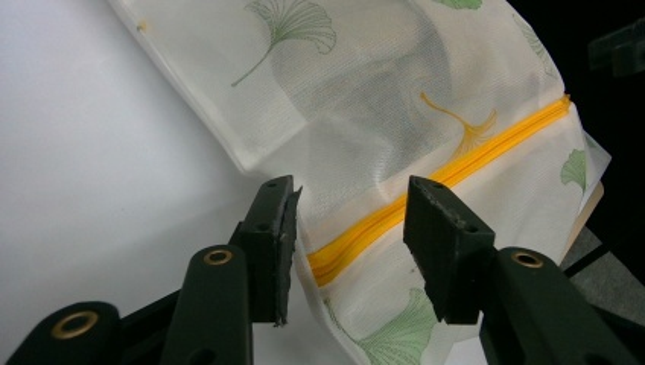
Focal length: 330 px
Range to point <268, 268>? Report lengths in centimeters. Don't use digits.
Seven centimetres.

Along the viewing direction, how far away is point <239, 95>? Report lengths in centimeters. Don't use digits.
Sixteen centimetres.

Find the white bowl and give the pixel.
No white bowl in view.

